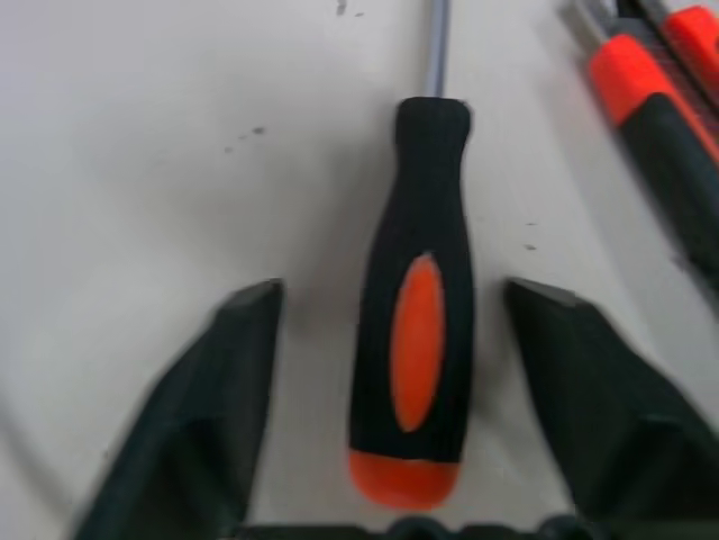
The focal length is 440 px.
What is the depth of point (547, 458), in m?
0.088
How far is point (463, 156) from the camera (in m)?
0.100
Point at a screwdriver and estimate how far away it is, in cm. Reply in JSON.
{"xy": [412, 326], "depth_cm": 8.3}
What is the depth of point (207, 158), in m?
0.106
